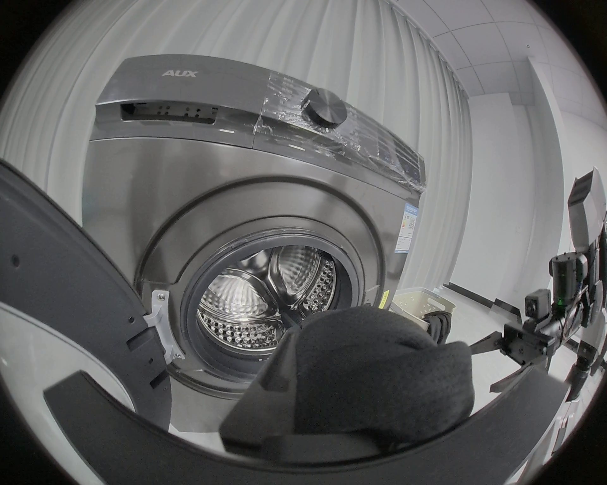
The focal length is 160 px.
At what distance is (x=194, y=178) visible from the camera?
0.152 meters

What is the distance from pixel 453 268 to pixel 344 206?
2.565 meters

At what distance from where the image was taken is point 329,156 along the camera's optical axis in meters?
0.207

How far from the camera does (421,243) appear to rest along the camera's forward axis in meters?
1.150

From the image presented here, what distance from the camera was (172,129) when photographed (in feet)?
0.408

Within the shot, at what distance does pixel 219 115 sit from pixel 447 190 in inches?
70.77

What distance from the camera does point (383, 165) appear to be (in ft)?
0.804

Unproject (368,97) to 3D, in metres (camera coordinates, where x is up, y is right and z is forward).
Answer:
(0.788, 0.352, 0.674)

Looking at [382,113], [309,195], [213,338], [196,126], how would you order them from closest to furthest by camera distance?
1. [196,126]
2. [309,195]
3. [213,338]
4. [382,113]

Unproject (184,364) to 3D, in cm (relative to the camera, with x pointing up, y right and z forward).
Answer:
(-21.1, -20.4, 20.0)

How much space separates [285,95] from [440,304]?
1.078 m

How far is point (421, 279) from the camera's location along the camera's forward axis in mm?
1331

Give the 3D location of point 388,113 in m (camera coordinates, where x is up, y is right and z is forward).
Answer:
(0.741, 0.488, 0.725)

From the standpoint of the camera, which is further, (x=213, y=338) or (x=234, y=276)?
(x=234, y=276)

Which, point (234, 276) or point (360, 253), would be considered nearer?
point (360, 253)

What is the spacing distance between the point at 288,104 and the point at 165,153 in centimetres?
15.3

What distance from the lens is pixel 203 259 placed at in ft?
0.608

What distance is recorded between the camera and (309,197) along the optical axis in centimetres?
22.3

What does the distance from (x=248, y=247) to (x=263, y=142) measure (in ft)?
0.421

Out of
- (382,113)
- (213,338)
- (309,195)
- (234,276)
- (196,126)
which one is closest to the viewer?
(196,126)

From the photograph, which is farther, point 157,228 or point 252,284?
point 252,284

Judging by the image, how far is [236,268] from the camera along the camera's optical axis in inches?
19.71

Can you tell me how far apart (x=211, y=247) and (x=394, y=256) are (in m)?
0.347
